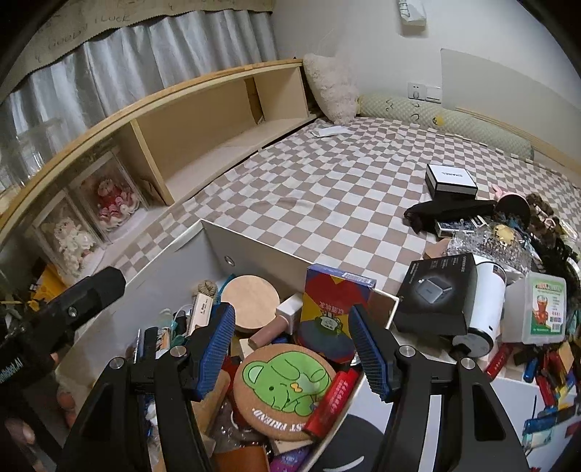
From the camera, how far is the point at x=214, y=230?
28.4 cm

Tell me the depth offset from the point at x=254, y=437 to the point at x=421, y=239.
22.6 cm

Can you tell how far the point at x=387, y=257 is from the camera?
35.7 cm

From the camera, how far is the point at x=210, y=138?
78.3 cm

Am I right that the point at x=124, y=338 is closer to the camera than the point at x=360, y=298, or not?
No

